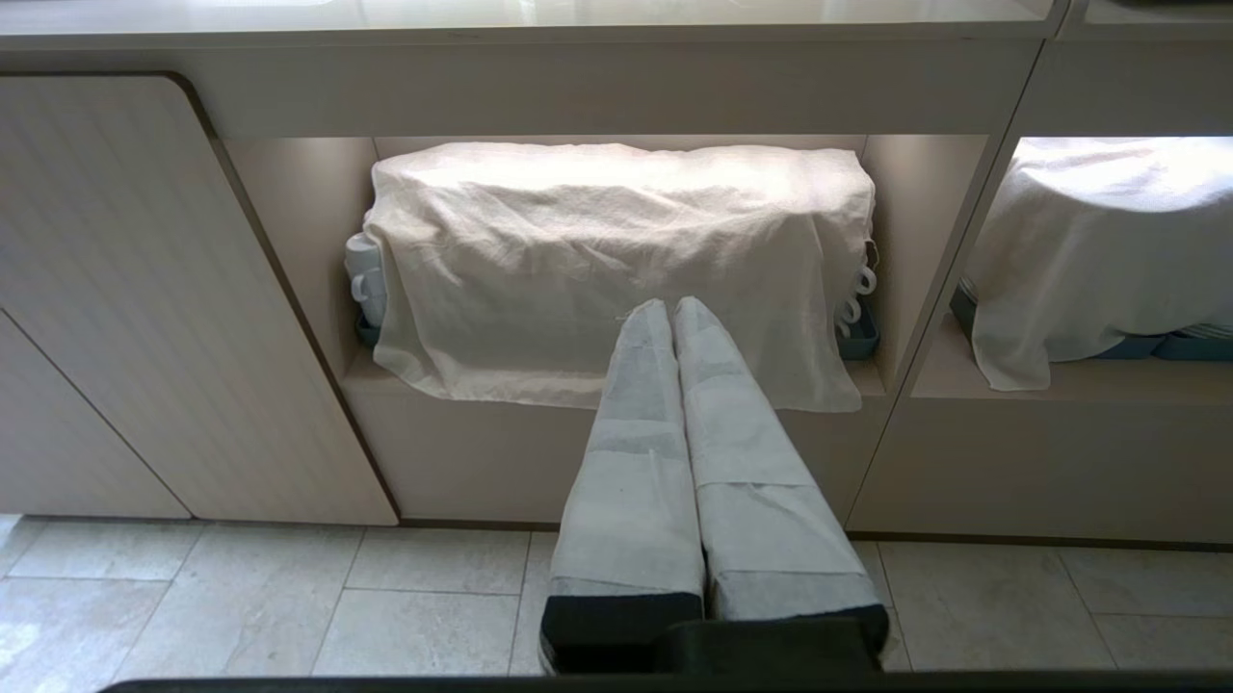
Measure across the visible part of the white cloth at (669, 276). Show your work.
Physical size ≈ 67.2 cm
Edges: (386, 273), (855, 279)
Size in pixels = sqrt((855 - 386)^2 + (279 - 273)^2) = 469 px
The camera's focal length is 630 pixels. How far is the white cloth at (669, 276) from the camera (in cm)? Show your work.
Distance = focal length * physical size / size in pixels = 630 * 67.2 / 469 = 90.3 cm
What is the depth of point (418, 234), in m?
0.908
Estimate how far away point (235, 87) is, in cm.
62.4
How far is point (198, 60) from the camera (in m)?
0.607
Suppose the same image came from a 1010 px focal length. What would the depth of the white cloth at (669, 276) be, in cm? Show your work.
Distance = focal length * physical size / size in pixels = 1010 * 67.2 / 469 = 144.7 cm
